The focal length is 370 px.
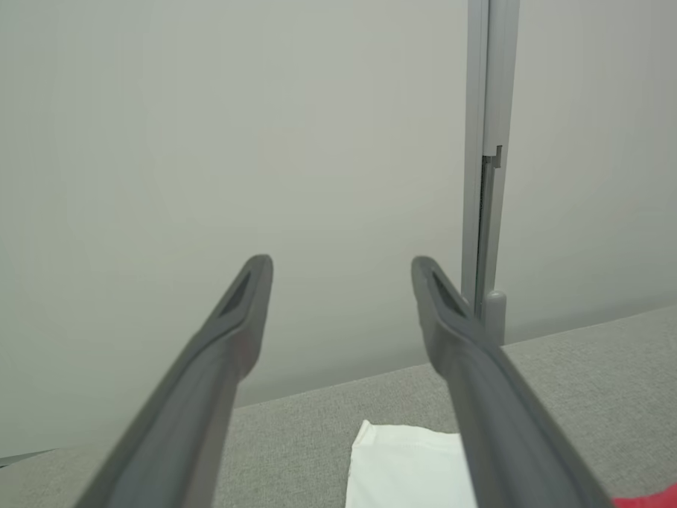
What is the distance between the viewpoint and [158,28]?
429 mm

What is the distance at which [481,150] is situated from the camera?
543 millimetres

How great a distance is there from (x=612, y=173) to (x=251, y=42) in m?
0.60

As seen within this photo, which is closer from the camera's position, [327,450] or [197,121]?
[327,450]

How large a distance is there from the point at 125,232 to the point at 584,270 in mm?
787

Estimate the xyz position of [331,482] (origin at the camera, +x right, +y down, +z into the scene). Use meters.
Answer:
(-0.004, 0.169, 0.273)

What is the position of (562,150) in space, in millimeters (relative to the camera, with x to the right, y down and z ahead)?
(356, -165, 554)

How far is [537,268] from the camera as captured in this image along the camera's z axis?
0.65 metres

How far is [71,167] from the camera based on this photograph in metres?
0.49

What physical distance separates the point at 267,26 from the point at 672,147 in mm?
676

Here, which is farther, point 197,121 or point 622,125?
point 622,125

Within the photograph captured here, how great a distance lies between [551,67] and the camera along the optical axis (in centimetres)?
49.6

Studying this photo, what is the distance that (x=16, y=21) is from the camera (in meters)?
0.41

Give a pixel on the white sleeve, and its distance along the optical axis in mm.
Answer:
(405,468), 271 mm

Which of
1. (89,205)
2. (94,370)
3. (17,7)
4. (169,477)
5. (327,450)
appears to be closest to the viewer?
(169,477)

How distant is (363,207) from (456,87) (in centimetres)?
21.4

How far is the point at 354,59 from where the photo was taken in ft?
1.53

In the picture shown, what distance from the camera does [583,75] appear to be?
1.658 feet
